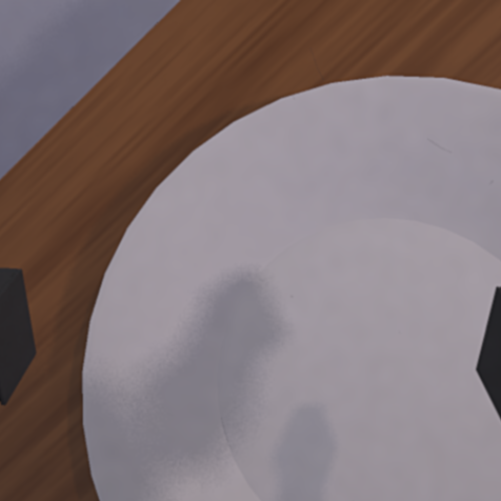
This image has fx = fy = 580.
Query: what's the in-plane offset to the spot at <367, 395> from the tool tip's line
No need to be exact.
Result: right: 39 mm, down: 66 mm
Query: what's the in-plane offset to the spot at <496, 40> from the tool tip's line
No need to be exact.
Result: right: 87 mm, up: 49 mm
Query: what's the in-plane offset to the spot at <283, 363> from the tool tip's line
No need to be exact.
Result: right: 8 mm, down: 61 mm
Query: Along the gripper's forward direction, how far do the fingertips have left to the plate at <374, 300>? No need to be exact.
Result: 69 mm
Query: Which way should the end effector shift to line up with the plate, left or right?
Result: right
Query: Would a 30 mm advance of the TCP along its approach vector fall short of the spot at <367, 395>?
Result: yes
